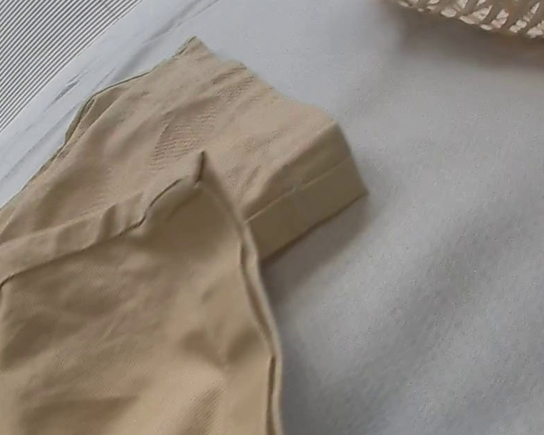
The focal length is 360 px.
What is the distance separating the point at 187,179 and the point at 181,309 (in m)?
0.035

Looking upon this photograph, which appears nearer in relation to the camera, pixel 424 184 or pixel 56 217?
pixel 424 184

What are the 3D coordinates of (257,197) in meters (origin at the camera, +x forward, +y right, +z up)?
(0.109, -0.004, 0.006)

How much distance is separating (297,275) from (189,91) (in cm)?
13.7

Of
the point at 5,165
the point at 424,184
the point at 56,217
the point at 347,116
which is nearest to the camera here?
the point at 424,184

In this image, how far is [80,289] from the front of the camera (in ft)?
0.326

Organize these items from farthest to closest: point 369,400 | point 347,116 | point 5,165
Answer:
point 5,165
point 347,116
point 369,400

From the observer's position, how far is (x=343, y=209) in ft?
0.382

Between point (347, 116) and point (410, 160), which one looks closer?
point (410, 160)

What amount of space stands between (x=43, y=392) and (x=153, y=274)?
5.1 cm

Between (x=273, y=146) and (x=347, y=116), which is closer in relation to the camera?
(x=273, y=146)

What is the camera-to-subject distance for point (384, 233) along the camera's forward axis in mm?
104

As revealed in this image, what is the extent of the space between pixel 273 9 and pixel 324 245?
227 millimetres

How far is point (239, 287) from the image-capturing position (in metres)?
0.088

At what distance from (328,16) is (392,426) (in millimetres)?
217

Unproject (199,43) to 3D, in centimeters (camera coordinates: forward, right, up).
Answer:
(26.2, -4.6, 12.9)

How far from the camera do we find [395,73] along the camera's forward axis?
5.94 inches

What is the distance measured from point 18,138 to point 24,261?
0.543 metres

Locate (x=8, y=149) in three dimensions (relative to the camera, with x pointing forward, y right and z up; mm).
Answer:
(504, -420, 138)

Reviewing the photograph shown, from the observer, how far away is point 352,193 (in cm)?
11.6

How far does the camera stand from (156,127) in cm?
19.0

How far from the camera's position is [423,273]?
9.1 cm

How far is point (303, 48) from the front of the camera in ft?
0.669
